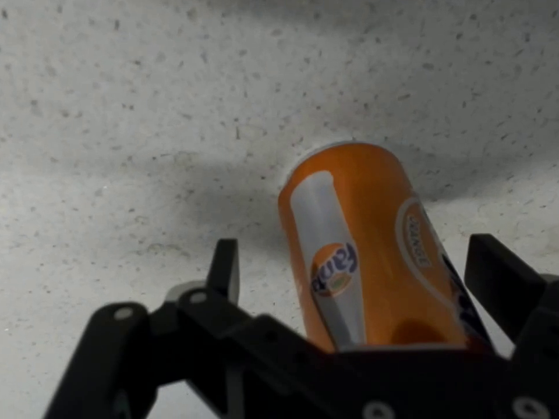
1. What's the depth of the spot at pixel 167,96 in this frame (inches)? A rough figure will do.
Approx. 6 in
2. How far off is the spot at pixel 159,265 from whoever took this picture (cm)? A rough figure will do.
Approx. 22 cm
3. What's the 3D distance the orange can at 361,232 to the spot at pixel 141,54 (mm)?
Approx. 94 mm
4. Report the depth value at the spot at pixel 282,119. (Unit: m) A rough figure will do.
Approx. 0.16 m
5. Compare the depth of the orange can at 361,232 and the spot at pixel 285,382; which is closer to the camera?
The spot at pixel 285,382
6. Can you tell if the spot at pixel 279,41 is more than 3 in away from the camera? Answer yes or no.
Yes
